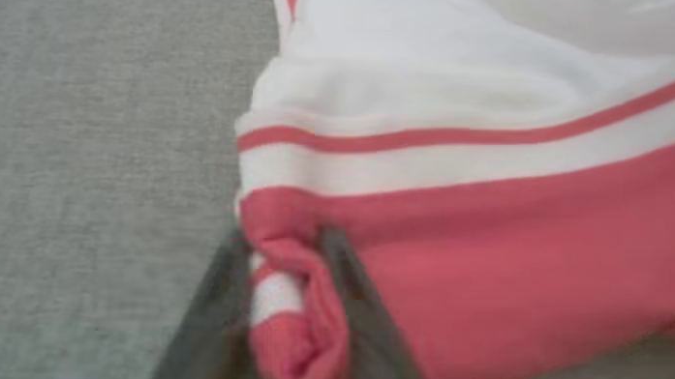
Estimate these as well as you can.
Is it the case that the surface at 182,302 is closer to the camera than the surface at 673,53? -> yes
Is it the case that the surface at 375,295 is closer to the camera than the surface at 652,7? -> yes
I want to know how far the surface at 138,86 is from the camera. -> ~12.4cm
Work out how far the surface at 138,113 is from the camera's viewpoint. -> ~11.7cm
Find the depth of the surface at 26,130. -> ~11.0cm
